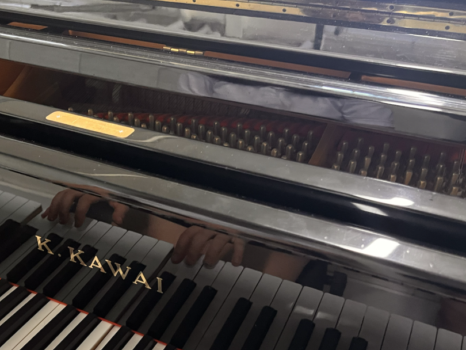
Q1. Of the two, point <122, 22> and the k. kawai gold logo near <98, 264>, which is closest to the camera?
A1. The k. kawai gold logo near <98, 264>

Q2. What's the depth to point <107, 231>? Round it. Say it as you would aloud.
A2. Fifty-two centimetres

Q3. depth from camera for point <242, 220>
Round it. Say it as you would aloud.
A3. Forty-six centimetres

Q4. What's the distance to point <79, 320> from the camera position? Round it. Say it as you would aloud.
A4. Sixty centimetres

